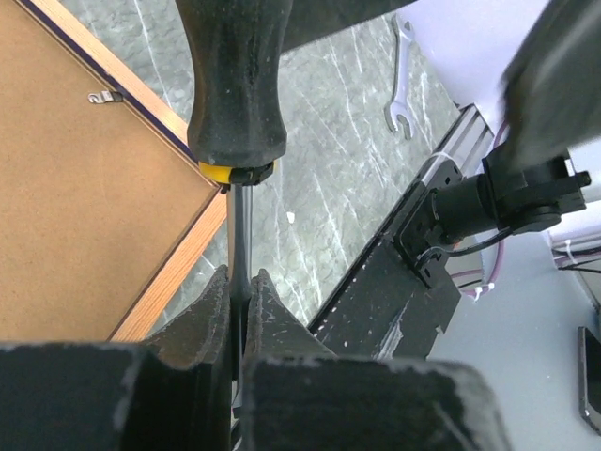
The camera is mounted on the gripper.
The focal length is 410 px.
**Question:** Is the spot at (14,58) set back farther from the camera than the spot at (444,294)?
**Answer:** no

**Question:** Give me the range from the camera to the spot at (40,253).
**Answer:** Roughly 20.4 centimetres.

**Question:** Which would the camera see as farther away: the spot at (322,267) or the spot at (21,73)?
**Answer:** The spot at (322,267), it's more distant.

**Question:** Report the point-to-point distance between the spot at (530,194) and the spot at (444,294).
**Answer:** Straight line: 13.6 centimetres.

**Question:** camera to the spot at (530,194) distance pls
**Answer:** Roughly 39.1 centimetres.

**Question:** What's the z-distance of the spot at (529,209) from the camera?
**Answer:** It's roughly 39.9 centimetres from the lens.

